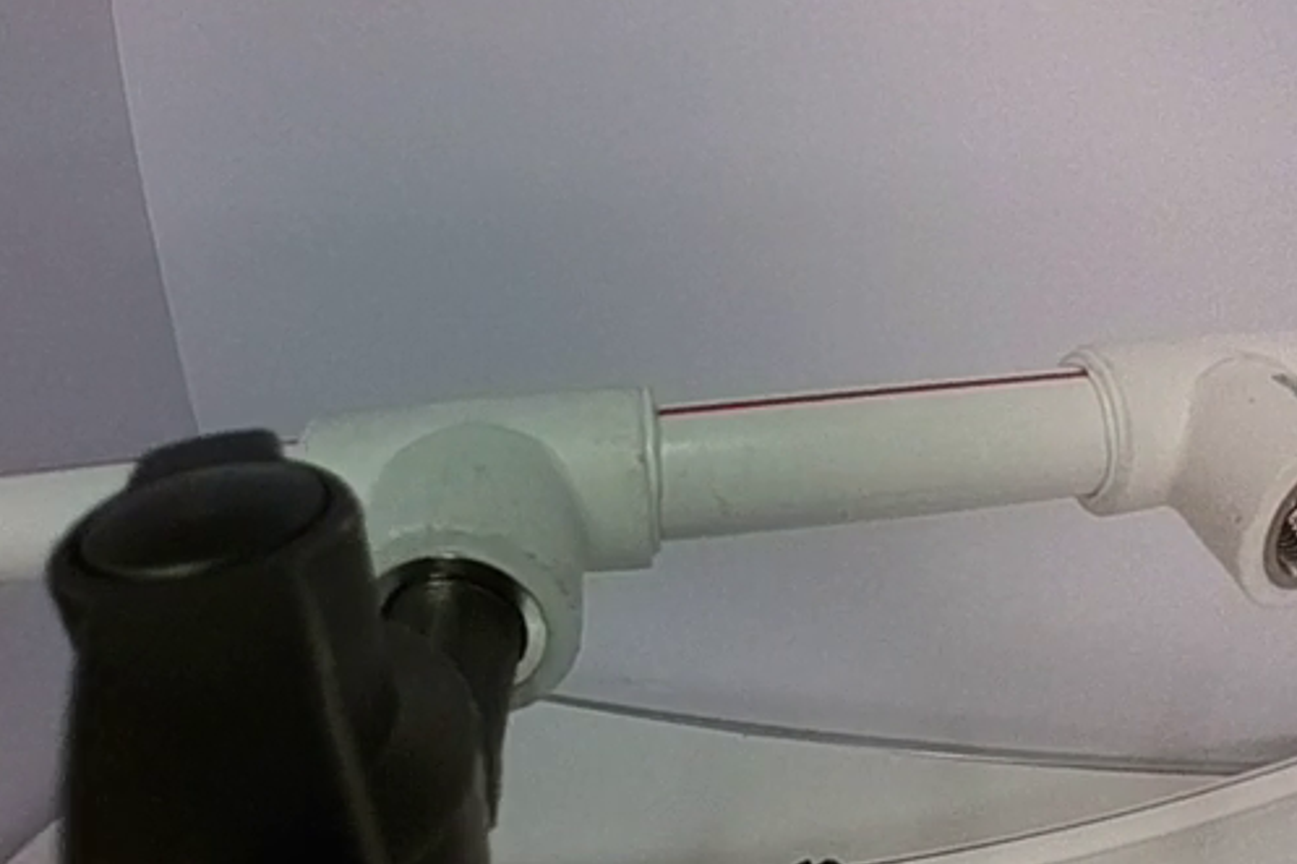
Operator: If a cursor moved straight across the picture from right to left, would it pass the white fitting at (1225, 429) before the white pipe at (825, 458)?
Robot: Yes.
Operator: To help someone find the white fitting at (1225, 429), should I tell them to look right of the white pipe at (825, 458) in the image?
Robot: Yes.
